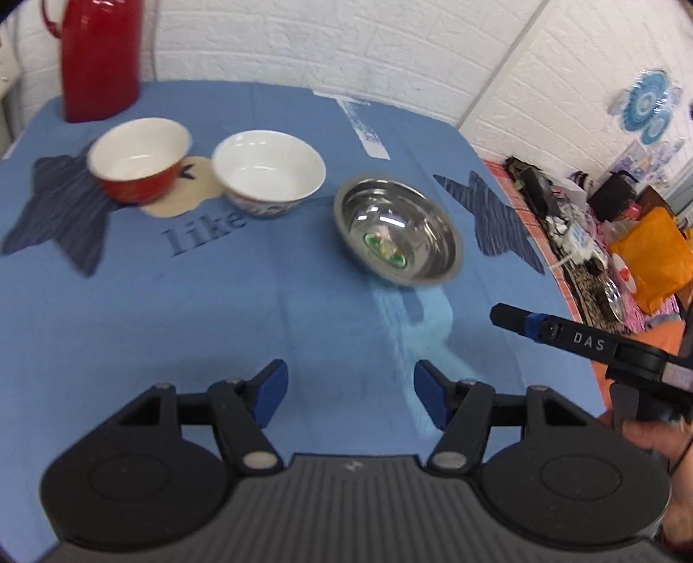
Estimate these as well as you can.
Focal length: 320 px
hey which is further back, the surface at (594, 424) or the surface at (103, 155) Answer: The surface at (103, 155)
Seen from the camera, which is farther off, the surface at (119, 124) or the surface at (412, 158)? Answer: The surface at (412, 158)
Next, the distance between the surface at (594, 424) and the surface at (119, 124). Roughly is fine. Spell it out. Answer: Twenty-one inches
